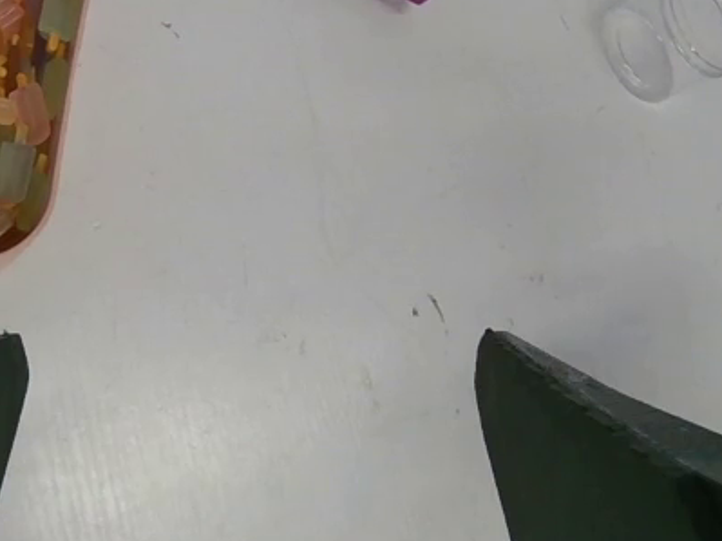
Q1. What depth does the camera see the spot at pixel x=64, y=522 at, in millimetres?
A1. Approx. 319 mm

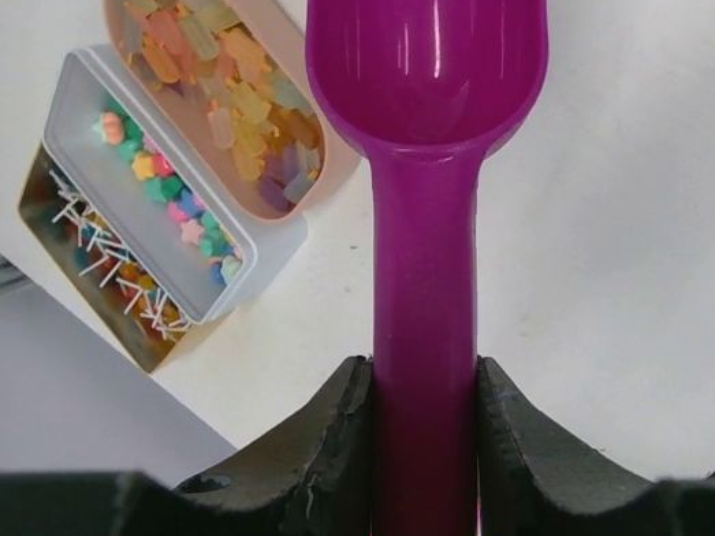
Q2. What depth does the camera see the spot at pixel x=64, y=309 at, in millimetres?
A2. Approx. 747 mm

